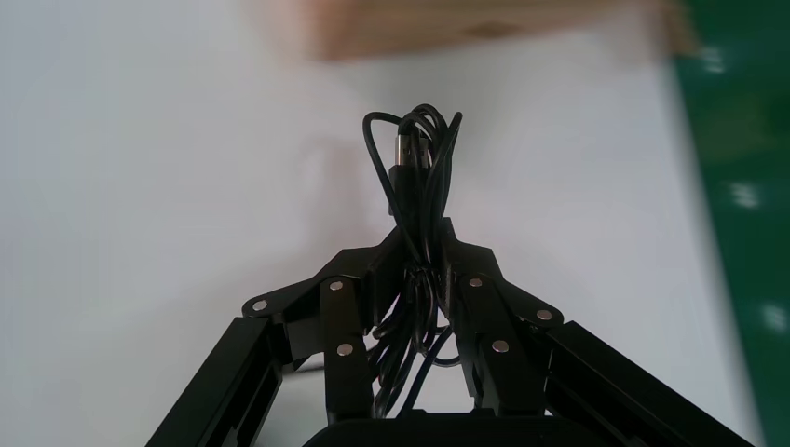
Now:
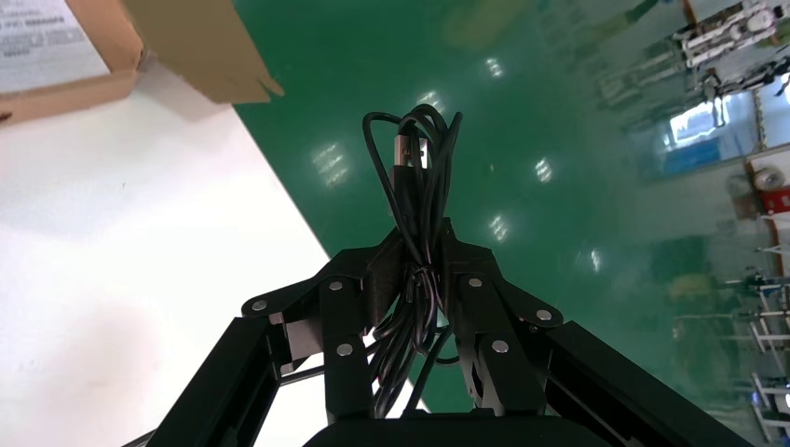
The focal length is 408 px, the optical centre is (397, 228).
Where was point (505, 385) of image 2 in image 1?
on the gripper
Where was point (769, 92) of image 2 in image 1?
out of view
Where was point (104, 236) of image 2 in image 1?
[513, 216]
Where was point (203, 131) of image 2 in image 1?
[615, 103]
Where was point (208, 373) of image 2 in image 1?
on the gripper
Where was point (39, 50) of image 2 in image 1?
out of view
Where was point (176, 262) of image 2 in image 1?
[567, 265]
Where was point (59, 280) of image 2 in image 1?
hidden
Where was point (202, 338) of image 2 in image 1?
hidden
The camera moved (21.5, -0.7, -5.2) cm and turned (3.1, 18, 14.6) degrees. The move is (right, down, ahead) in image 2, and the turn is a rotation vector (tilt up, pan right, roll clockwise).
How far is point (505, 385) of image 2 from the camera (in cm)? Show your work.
In image 1: it moves with the camera, so can't triangulate
Depth: about 7.6 cm
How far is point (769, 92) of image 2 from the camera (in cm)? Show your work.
In image 1: out of view, so can't triangulate
Depth: about 465.4 cm
